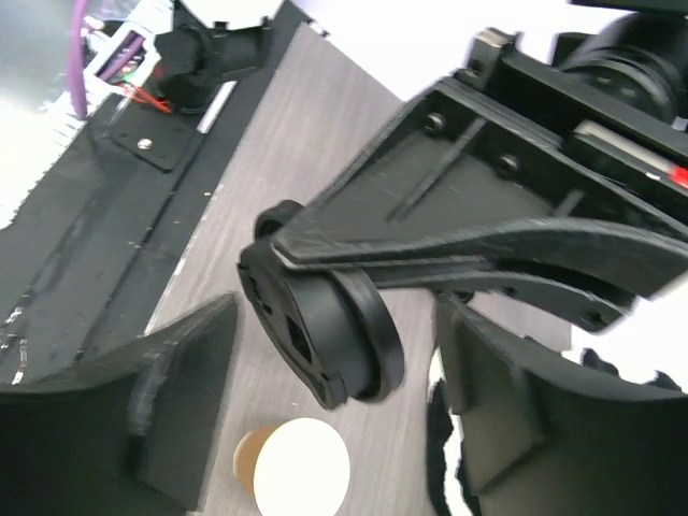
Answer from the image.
**Of the two, the surface at (486, 348) and the surface at (586, 194), which is closest to the camera?
A) the surface at (486, 348) B) the surface at (586, 194)**
A

**nearer the camera? the surface at (355, 373) or the surface at (506, 427)
A) the surface at (355, 373) B) the surface at (506, 427)**
B

**the surface at (589, 497) further than 4 in from cam
A) No B) Yes**
A

**Next, the distance between the surface at (355, 373) and the surface at (586, 194).
A) 4 in B) 8 in**
A

**Depth of the surface at (590, 127) from the viewer?
A) 5 in B) 8 in**
A

**The surface at (589, 497) is how far from the surface at (590, 127) (inches)? Round it.**
4 in

**Depth estimate for the surface at (471, 155), please.
A) 13 in B) 1 in C) 3 in D) 6 in**
D

**Calculate the distance from the surface at (471, 155) to the surface at (486, 348).
A) 3 in B) 2 in C) 6 in D) 11 in**
A

